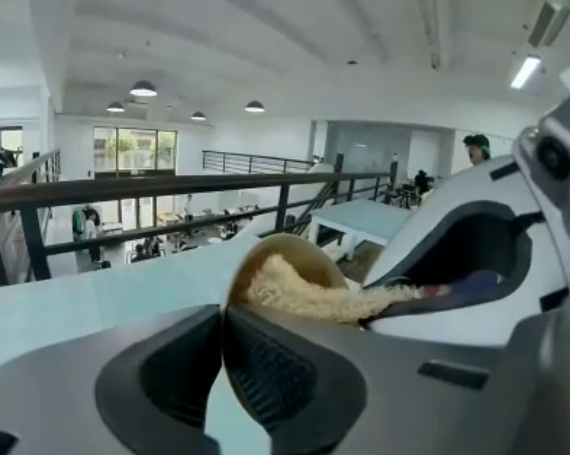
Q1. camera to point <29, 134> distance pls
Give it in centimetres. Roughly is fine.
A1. 208 centimetres

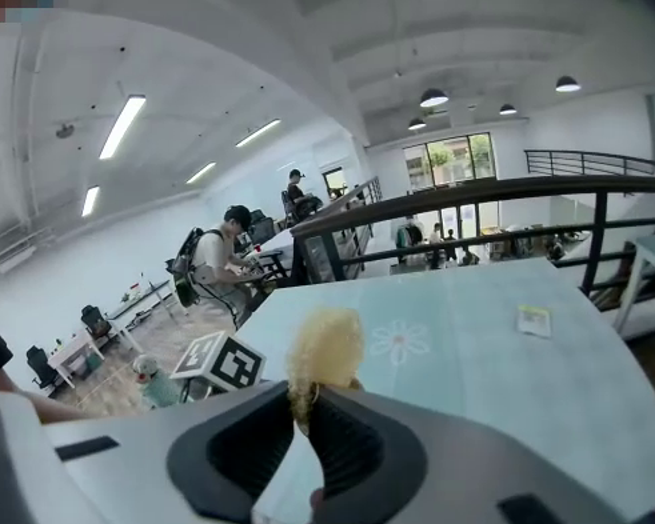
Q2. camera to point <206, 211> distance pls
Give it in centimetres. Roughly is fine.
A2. 541 centimetres

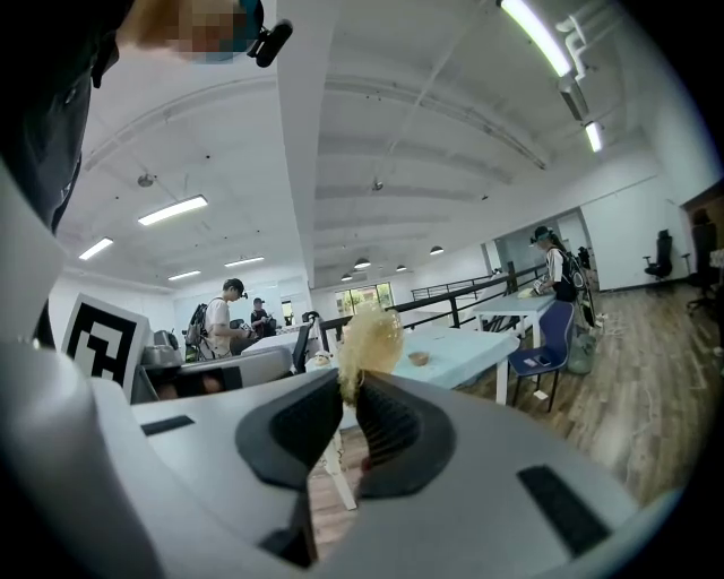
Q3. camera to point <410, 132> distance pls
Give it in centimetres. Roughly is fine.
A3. 215 centimetres

